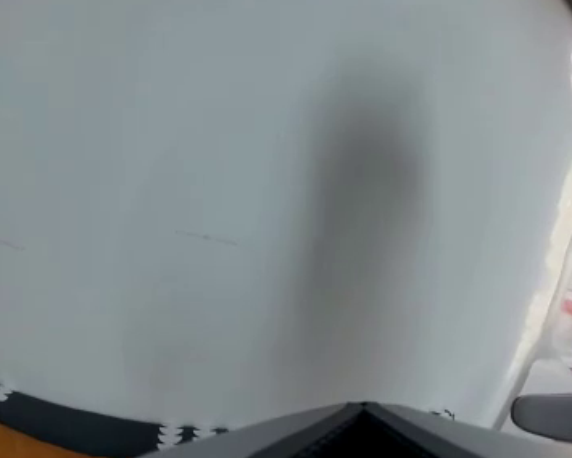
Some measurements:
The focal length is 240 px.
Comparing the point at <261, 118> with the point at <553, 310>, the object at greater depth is the point at <553, 310>.
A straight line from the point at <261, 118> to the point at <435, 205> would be 0.354 m long.
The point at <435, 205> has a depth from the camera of 0.434 m.
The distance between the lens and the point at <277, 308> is 0.395 m.
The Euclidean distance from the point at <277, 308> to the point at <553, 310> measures 1.060 m.
